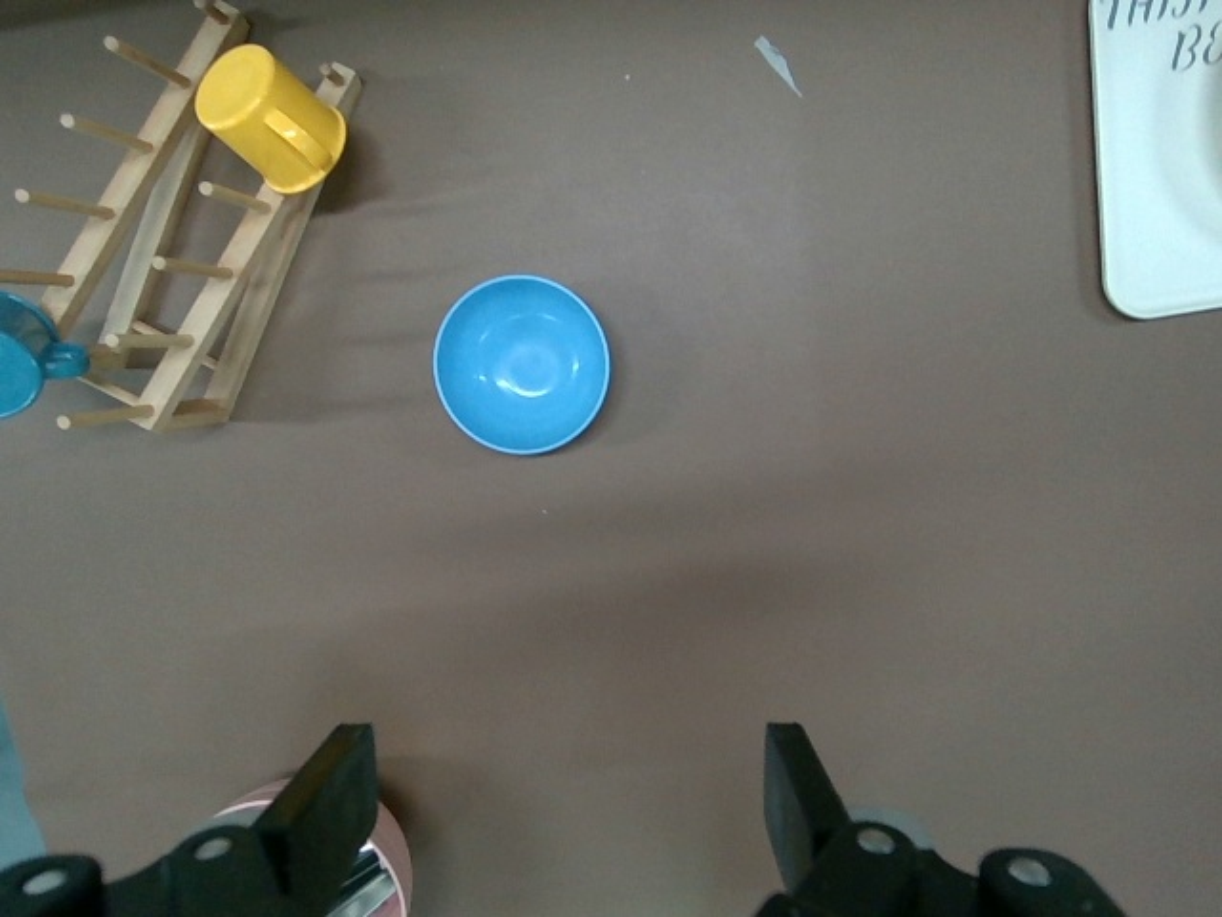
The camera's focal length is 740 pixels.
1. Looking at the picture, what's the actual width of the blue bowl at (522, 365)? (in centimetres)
~13.7 centimetres
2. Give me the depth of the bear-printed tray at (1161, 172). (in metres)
~0.562 metres
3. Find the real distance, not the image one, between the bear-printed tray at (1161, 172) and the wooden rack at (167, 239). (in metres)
~0.786 metres
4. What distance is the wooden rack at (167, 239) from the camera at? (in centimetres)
~59.7 centimetres
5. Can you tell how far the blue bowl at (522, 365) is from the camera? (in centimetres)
~59.8 centimetres
